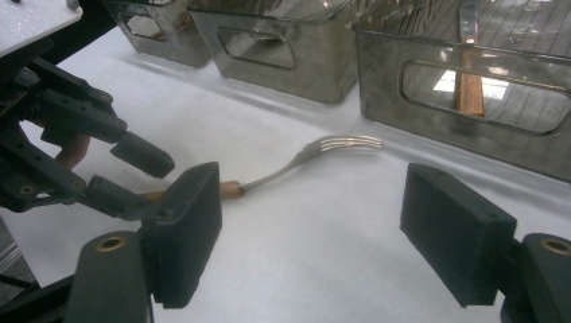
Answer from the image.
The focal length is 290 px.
**Question:** Estimate how far from the lens the spot at 554,45 is. (in meters)
**Answer:** 0.237 m.

**Question:** Which of the spot at 477,182 and the spot at 236,85 is at the front, depth-wise?
**Answer:** The spot at 477,182.

**Question:** What's the distance from my viewpoint to the spot at 54,197? (in meters)
**Answer:** 0.161 m.

**Question:** Say the depth of the spot at 371,124. (in meters)
**Answer:** 0.232 m.

**Question:** How far apart are the spot at 477,182 and the spot at 511,120 in real space, point to point? (in meters)
**Answer:** 0.058 m.

**Question:** What's the as-the-crow-flies distance from the spot at 236,85 to the spot at 554,45? (in meters)
**Answer:** 0.279 m.

**Question:** depth from camera for the spot at 77,230
(in meters)
**Answer:** 0.233 m.

**Question:** What distance is the spot at 511,120 from the camera at? (in meters)
**Answer:** 0.200 m.

